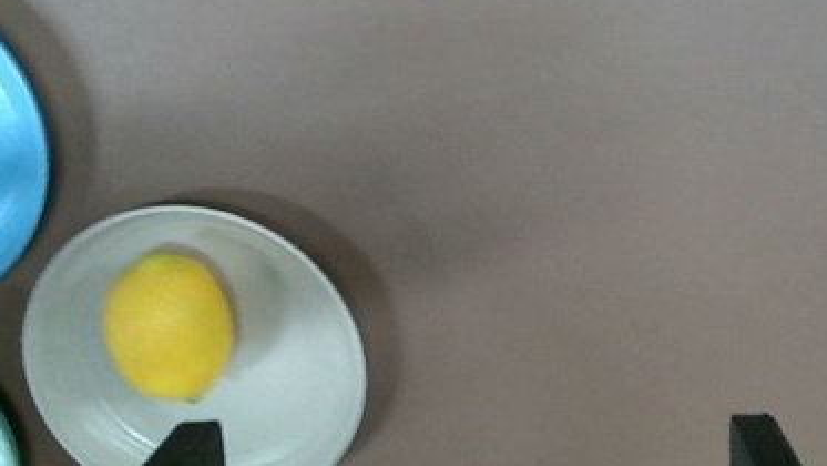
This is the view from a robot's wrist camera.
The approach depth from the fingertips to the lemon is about 28.0 cm.
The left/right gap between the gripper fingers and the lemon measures 18.1 cm left.
